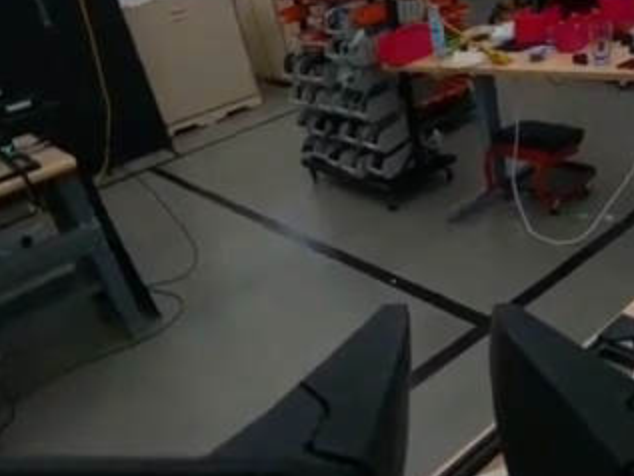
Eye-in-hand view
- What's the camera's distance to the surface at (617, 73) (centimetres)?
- Depth: 225.4cm.
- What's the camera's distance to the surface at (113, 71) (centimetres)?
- Depth: 534.9cm.
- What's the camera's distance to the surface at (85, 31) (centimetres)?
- Depth: 517.8cm.
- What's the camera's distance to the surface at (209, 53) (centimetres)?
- Depth: 594.2cm.
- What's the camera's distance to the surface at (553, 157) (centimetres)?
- Depth: 312.2cm.
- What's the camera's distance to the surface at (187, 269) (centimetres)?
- Depth: 356.7cm.
